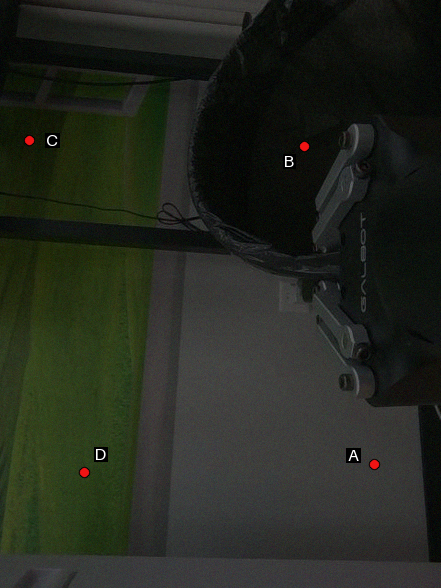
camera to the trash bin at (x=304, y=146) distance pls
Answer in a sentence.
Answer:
The camera sees the trash bin at (x=304, y=146) at a depth of 291 millimetres.
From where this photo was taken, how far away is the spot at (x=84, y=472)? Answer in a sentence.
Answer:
The estimated depth of the spot at (x=84, y=472) from the camera is 849 millimetres.
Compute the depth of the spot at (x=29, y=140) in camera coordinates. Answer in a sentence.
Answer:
In camera coordinates, the spot at (x=29, y=140) has a depth of 1028 millimetres.
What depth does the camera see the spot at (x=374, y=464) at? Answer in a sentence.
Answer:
The z-distance from the camera to the spot at (x=374, y=464) is 910 millimetres.
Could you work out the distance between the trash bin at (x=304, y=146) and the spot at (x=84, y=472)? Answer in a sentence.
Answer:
Going straight from the trash bin at (x=304, y=146) to the spot at (x=84, y=472) covers 875 millimetres.
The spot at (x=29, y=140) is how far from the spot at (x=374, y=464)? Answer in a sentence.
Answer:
The straight-line distance between the spot at (x=374, y=464) and the spot at (x=29, y=140) is 1286 millimetres.
